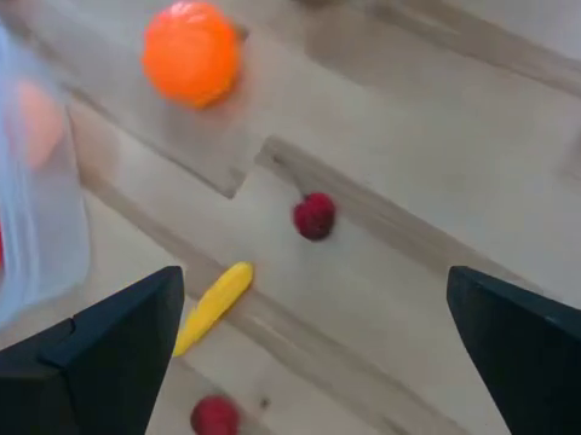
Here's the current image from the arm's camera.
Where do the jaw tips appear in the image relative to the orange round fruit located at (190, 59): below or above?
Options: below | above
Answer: below
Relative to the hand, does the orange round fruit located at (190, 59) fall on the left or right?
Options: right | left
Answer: left
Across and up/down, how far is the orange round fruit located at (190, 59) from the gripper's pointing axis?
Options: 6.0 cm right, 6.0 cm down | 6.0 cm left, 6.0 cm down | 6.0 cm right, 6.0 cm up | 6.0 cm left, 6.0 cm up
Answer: 6.0 cm left, 6.0 cm up
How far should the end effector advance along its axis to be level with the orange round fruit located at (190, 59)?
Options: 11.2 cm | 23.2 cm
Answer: 11.2 cm
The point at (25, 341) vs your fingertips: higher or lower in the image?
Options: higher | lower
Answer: lower
